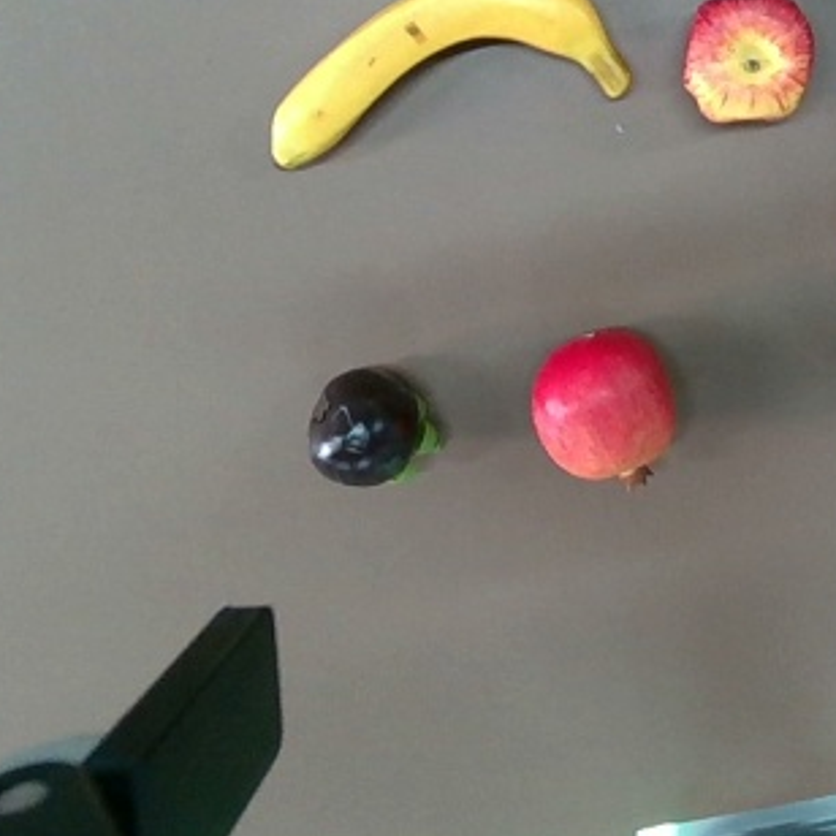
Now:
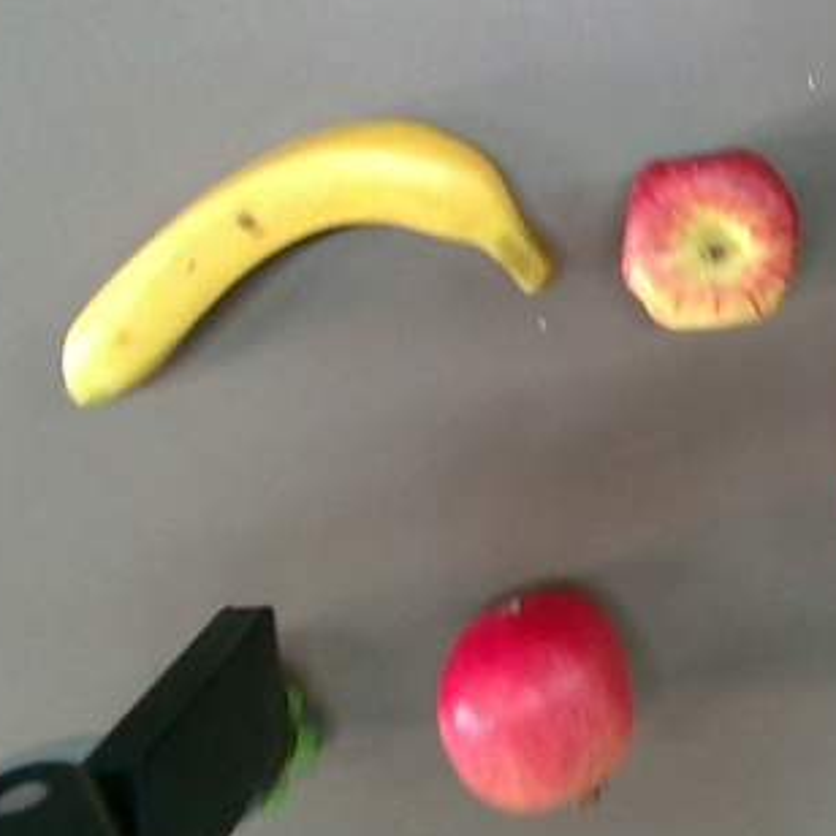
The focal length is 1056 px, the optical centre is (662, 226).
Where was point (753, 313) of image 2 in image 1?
[778, 109]
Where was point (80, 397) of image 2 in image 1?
[282, 160]
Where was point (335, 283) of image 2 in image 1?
[467, 89]
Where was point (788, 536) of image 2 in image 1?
[797, 303]
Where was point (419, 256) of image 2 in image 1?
[530, 71]
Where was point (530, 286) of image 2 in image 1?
[614, 92]
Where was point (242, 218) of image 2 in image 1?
[410, 28]
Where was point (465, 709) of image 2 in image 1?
[554, 399]
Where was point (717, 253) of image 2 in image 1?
[754, 64]
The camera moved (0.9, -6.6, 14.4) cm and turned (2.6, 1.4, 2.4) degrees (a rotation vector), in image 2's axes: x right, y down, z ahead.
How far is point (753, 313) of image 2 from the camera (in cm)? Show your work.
In image 1: (778, 109)
Lens distortion: small
Without the rotation = (778, 109) rotated by (-2.6, -1.4, -2.4) degrees = (748, 153)
Disparity in y = 153 - 313 = -160 px
Pixels from centre = 153 - 226 = -73 px
Depth = (focal length * move down - pixels from centre * move ahead) / disparity = (1056 * (-6.6) - (-73) * 14.4) / (-160) = (-6969.6 - (-1051.2)) / (-160) = -5918.4 / (-160) = 37.0 cm
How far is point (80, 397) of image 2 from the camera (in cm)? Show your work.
In image 1: (282, 160)
Lens distortion: small
Without the rotation = (282, 160) rotated by (-2.6, -1.4, -2.4) degrees = (252, 224)
Disparity in y = 224 - 397 = -173 px
Pixels from centre = 224 - 226 = -2 px
Depth = (focal length * move down - pixels from centre * move ahead) / disparity = (1056 * (-6.6) - (-2) * 14.4) / (-173) = (-6969.6 - (-28.8)) / (-173) = -6940.8 / (-173) = 40.1 cm
